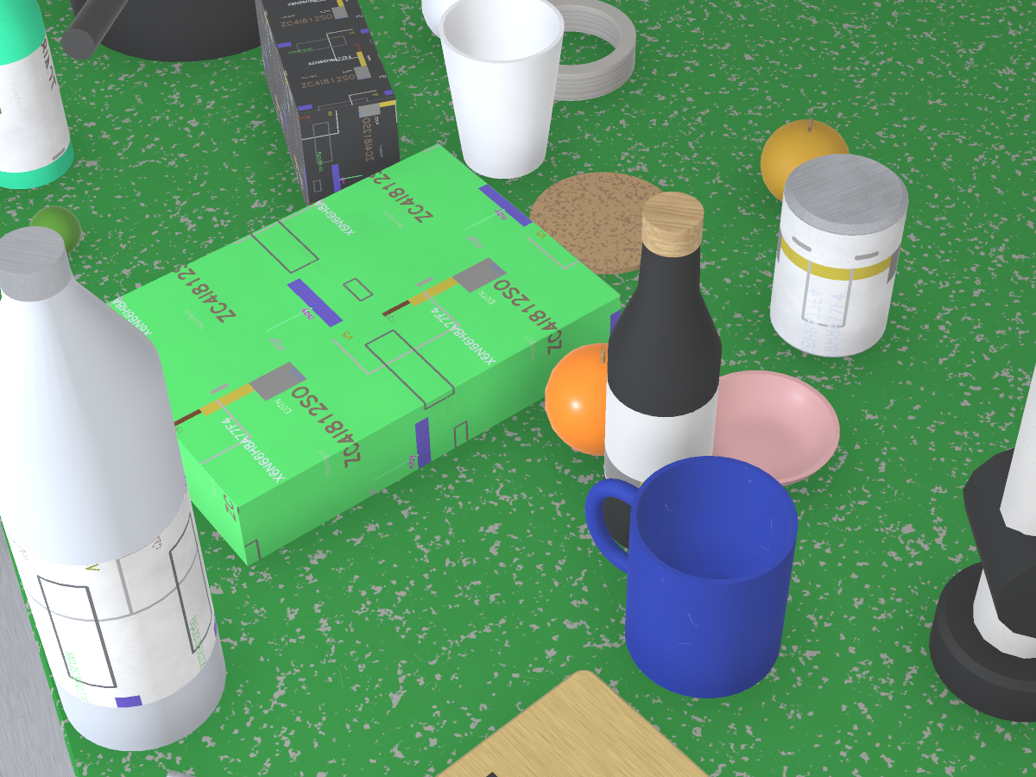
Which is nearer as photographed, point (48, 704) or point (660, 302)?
point (660, 302)

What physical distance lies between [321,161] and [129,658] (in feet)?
1.389

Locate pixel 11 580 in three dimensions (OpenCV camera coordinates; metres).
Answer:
(-0.530, 0.201, 1.947)

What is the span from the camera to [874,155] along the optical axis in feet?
4.289

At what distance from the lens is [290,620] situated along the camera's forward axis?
40.58 inches

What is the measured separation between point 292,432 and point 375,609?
113 mm

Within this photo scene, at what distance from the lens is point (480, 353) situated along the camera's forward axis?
1100mm

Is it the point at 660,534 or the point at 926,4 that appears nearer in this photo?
the point at 660,534

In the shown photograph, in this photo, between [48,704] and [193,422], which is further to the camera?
[48,704]

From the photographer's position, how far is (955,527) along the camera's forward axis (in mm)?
1071

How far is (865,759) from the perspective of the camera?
0.964 meters

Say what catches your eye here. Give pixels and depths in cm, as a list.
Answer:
- coaster (596,218): 125.8 cm
- cup (502,90): 122.8 cm

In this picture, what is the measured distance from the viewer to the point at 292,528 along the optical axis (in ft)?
3.486

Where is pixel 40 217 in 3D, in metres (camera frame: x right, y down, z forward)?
(-0.314, -0.113, 1.223)

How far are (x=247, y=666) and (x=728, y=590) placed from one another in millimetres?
270

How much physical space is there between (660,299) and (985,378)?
0.310 metres

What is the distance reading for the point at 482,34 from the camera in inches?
50.48

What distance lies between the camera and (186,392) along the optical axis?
1081mm
